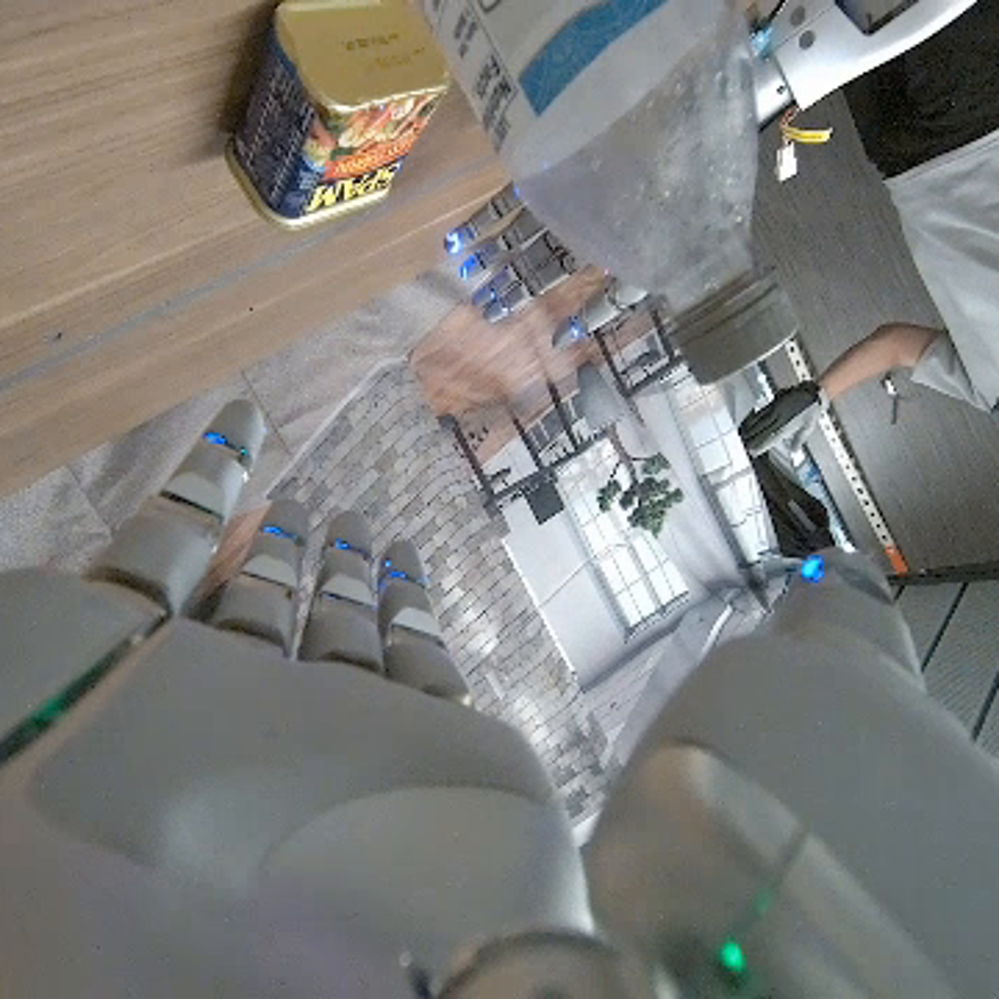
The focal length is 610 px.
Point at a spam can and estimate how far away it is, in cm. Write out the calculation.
Position in the image: (353, 79)
Edges: (257, 83), (413, 138)
Span in pixels = √((413 - 257)² + (138 - 83)²) = 165 px
Real span ≈ 8.3 cm
Depth = focal length × real span / span in pixels = 610 × 8.3 / 165 = 30.7 cm
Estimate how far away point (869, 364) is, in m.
1.41
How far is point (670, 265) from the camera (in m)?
0.16
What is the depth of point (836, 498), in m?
2.21
